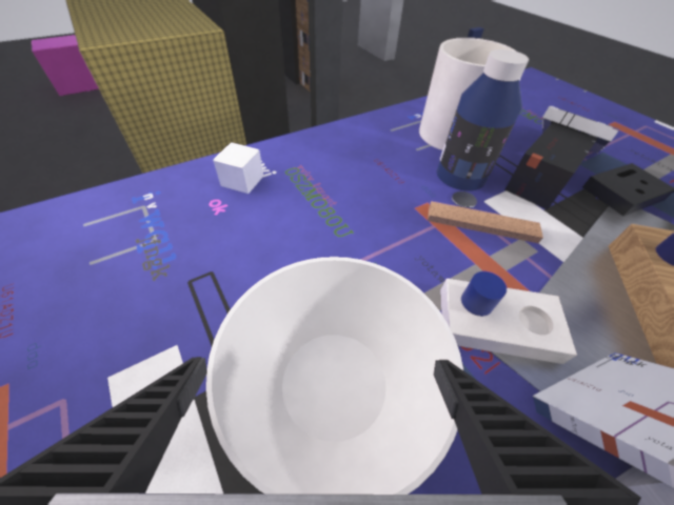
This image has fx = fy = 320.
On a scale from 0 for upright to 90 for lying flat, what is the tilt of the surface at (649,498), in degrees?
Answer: ~0°
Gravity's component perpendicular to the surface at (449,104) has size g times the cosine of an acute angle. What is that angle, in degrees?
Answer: ~90°
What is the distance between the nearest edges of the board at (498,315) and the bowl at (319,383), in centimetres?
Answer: ~3.1 cm
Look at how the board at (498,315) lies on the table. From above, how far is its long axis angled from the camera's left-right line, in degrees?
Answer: ~10°
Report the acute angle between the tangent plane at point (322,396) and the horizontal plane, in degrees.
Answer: ~0°
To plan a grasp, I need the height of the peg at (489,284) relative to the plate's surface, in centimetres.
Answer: ~2.2 cm
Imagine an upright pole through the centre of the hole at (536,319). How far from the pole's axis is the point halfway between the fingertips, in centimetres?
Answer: ~15.4 cm
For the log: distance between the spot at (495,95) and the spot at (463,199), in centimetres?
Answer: ~9.4 cm
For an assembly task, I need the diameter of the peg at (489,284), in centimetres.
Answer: ~2.2 cm
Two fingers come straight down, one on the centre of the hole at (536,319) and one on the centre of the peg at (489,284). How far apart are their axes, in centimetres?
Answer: ~3.9 cm
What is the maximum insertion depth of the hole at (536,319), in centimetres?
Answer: ~0.6 cm
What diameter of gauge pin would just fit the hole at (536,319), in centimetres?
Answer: ~2.2 cm
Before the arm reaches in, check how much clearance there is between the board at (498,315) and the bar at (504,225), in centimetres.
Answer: ~6.9 cm
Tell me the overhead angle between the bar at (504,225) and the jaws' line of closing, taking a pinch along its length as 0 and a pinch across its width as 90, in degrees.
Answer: ~15°
